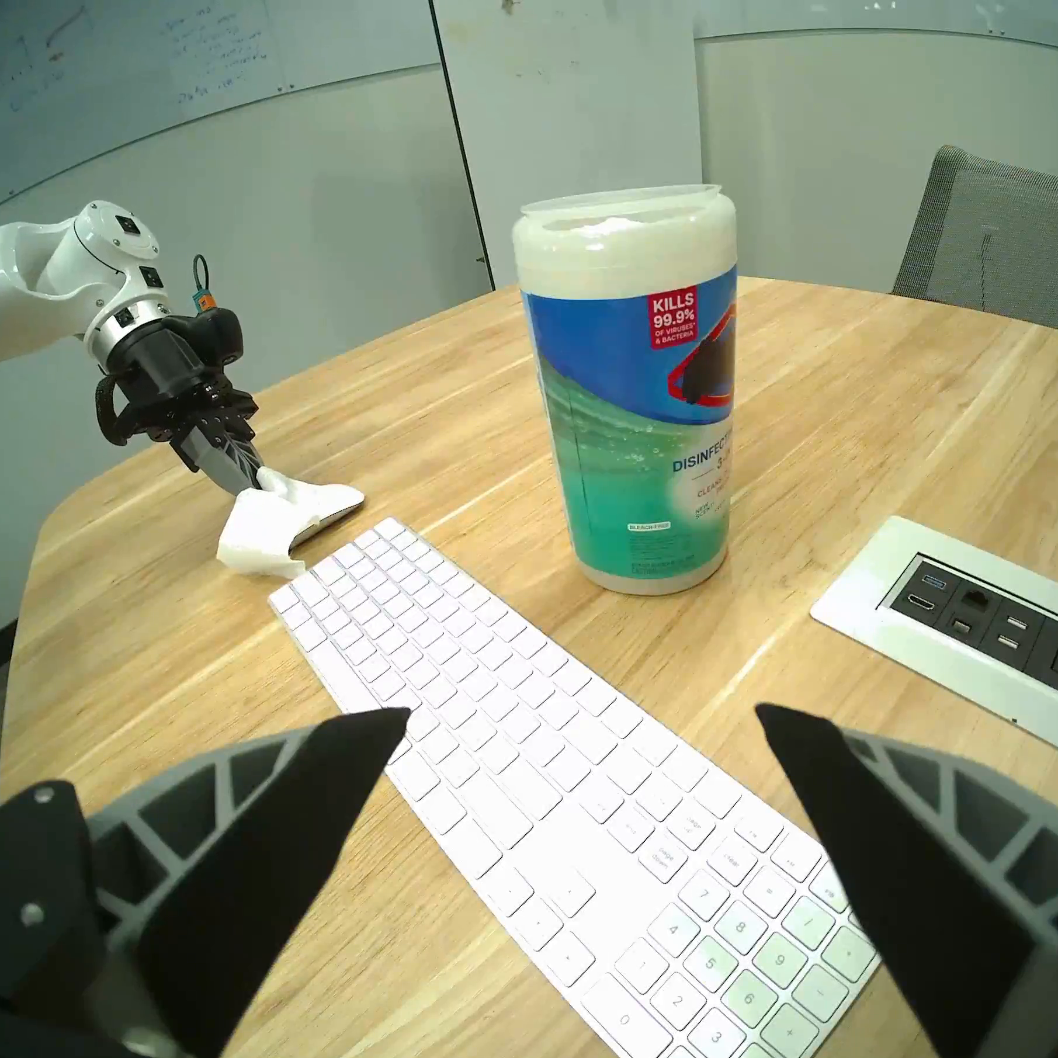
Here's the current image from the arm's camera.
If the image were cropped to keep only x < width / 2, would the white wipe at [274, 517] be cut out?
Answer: no
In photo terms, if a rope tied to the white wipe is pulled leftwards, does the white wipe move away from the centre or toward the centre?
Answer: away from the centre
